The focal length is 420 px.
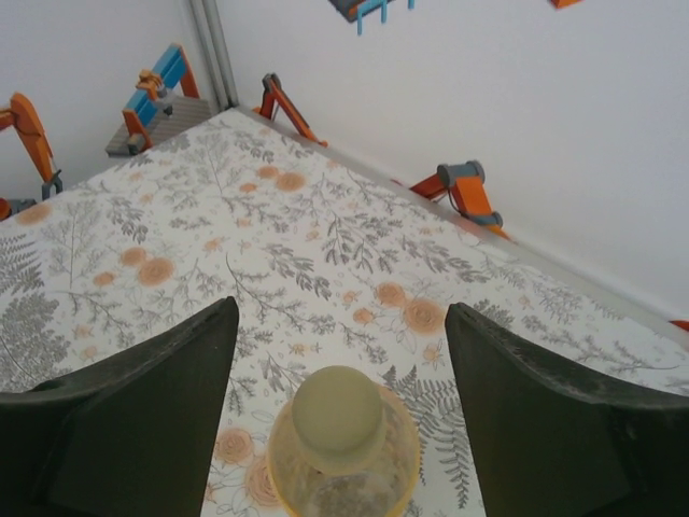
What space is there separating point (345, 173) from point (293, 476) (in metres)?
0.46

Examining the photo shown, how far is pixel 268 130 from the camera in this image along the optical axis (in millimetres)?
654

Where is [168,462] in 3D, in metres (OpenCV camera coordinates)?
(-0.039, 0.046, 0.093)

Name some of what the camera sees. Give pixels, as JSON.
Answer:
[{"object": "greenish cap", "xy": [337, 409]}]

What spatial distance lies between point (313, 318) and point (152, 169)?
0.36 metres

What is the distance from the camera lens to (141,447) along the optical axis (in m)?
0.08

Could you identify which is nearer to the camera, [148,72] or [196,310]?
[196,310]

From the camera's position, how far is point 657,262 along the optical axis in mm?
397

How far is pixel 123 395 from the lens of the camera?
7.4 cm

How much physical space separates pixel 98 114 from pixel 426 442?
631 millimetres

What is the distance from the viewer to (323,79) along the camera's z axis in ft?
1.88

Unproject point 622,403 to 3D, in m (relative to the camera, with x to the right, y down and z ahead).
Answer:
(0.040, 0.021, 0.061)

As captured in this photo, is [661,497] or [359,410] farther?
[359,410]

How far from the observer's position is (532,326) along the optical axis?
0.40 meters

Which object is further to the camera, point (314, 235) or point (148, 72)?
point (148, 72)

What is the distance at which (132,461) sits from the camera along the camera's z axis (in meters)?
0.08

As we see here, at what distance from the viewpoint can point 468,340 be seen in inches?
4.91

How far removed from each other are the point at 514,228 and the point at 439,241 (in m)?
0.09
